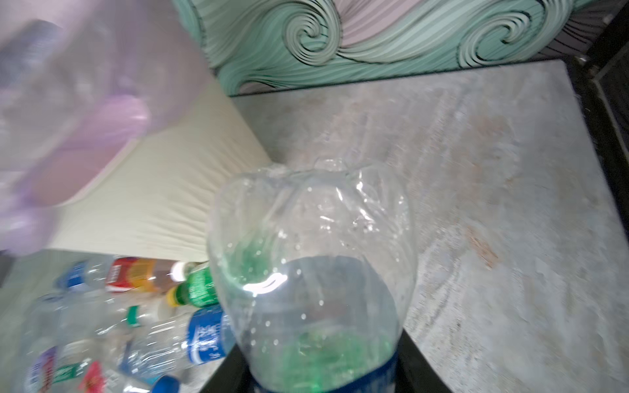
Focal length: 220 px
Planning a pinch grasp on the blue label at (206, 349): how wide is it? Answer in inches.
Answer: 1.7
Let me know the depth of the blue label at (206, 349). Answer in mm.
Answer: 276
